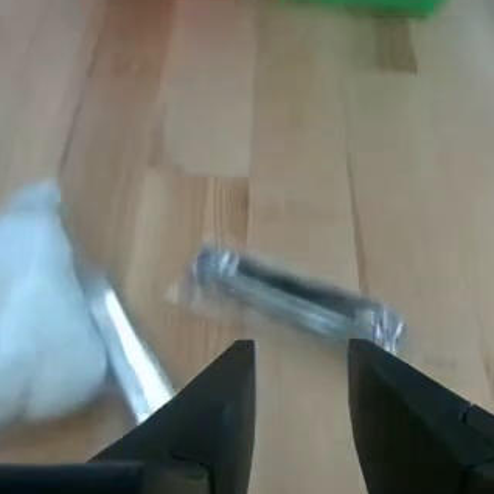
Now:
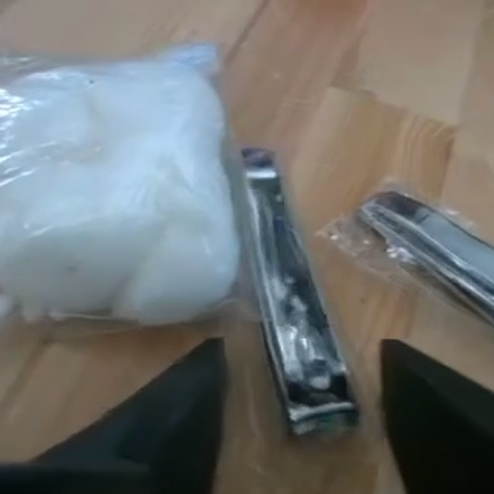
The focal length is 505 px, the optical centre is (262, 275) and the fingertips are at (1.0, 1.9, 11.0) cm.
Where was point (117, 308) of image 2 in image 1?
[25, 415]
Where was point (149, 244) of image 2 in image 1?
[35, 369]
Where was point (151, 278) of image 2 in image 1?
[42, 392]
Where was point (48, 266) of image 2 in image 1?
out of view
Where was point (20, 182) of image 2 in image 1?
out of view
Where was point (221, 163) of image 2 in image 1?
[74, 283]
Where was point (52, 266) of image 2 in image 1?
out of view
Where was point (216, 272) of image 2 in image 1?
[89, 370]
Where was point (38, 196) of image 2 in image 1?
out of view
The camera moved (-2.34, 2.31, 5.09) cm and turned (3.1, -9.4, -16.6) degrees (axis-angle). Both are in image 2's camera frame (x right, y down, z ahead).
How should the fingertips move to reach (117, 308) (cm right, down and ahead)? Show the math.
In image 1: (25, 415)
Lens distortion: small
Corrected for the turn = (25, 415) rotated by (-3.1, 9.4, 16.6) degrees = (85, 376)
Parallax in y = 376 - 308 = 68 px
Pixels from centre = 376 - 275 = 101 px
Depth = (focal length × move down - pixels from centre × move ahead) / parallax = (505 × 2.31 - 101 × 5.09) / 68 = (1166.55 - 514.09) / 68 = 652.46 / 68 = 9.6 cm
Right of the camera = (x - centre x) × depth / focal length = (117 - 262) × 9.6 / 505 = -2.8 cm
Down from the camera = (y - centre y) × depth / focal length = (308 - 275) × 9.6 / 505 = 0.6 cm
From the fingertips = (right, down, depth) - fingertips = (-2.8, 0.6, 9.6) - (1.0, 1.9, 11.0) = (-3.8, -1.3, -1.4) cm
Between the fingers? maybe
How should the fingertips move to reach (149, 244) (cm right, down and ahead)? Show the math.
In image 1: (35, 369)
Lens distortion: small
Corrected for the turn = (35, 369) rotated by (-3.1, 9.4, 16.6) degrees = (106, 337)
Parallax in y = 337 - 244 = 93 px
Pixels from centre = 337 - 275 = 62 px
Depth = (focal length × move down - pixels from centre × move ahead) / parallax = (505 × 2.31 - 62 × 5.09) / 93 = (1166.55 - 315.58) / 93 = 850.97 / 93 = 9.2 cm
Right of the camera = (x - centre x) × depth / focal length = (149 - 262) × 9.2 / 505 = -2.1 cm
Down from the camera = (y - centre y) × depth / focal length = (244 - 275) × 9.2 / 505 = -0.6 cm
From the fingertips = (right, down, depth) - fingertips = (-2.1, -0.6, 9.2) - (1.0, 1.9, 11.0) = (-3.1, -2.5, -1.8) cm
Between the fingers? no
